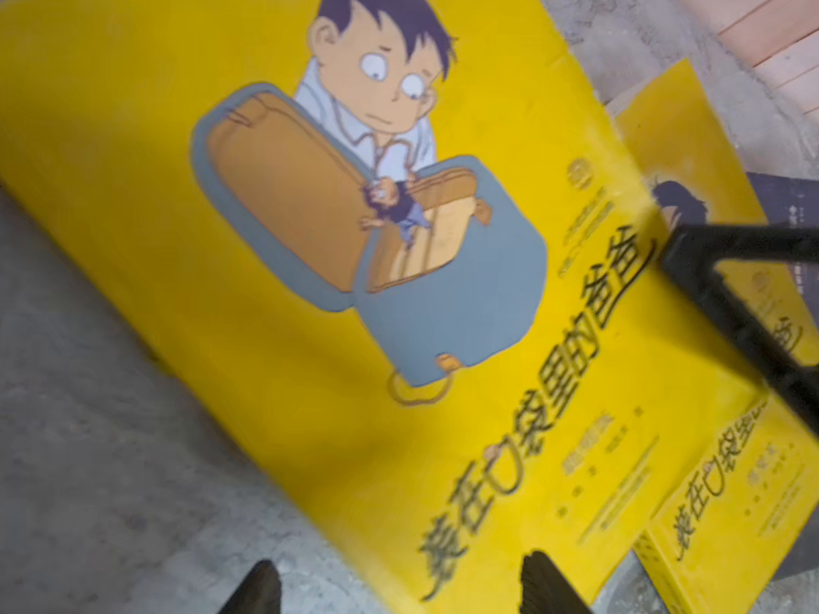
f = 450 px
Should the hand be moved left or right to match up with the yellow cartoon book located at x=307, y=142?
I'd say left.
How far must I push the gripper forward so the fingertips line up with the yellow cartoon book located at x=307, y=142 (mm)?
The yellow cartoon book located at x=307, y=142 is 56 millimeters ahead.
